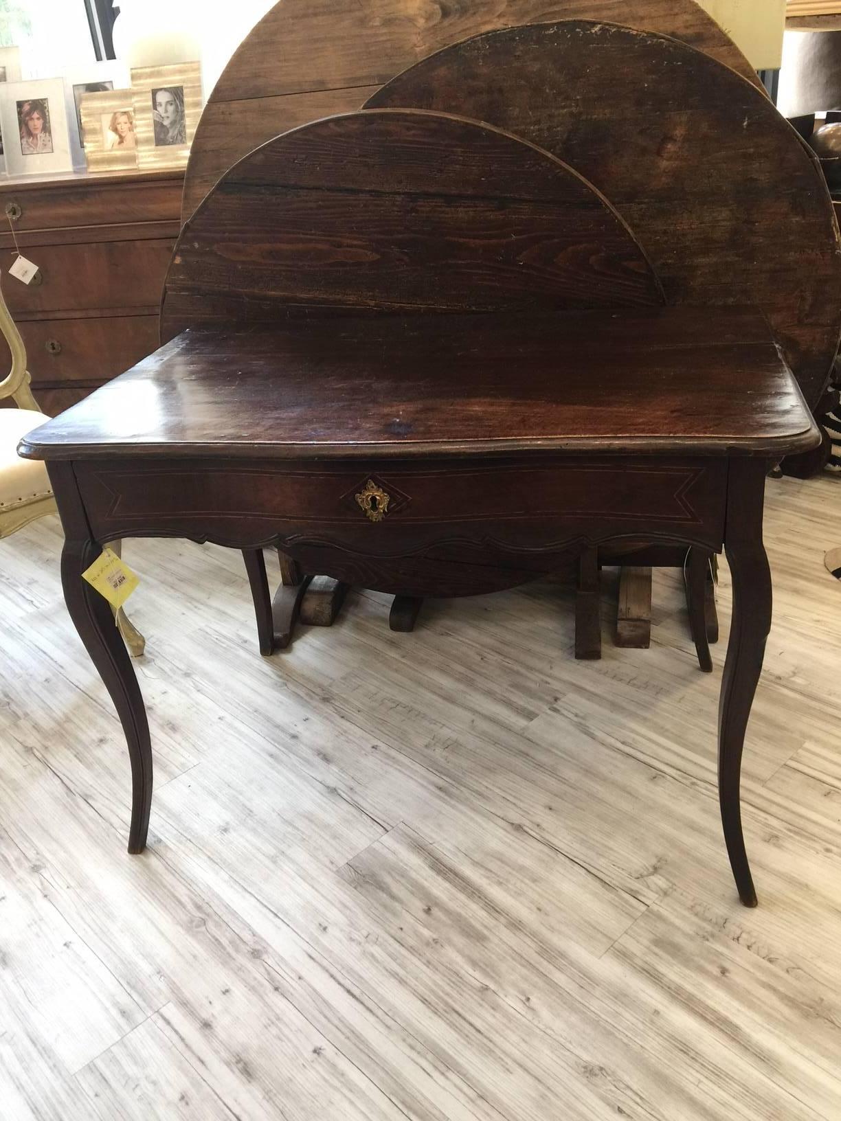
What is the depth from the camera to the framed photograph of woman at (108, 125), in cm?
223.2
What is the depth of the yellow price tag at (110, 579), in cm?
126.7
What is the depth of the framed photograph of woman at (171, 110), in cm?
214.8
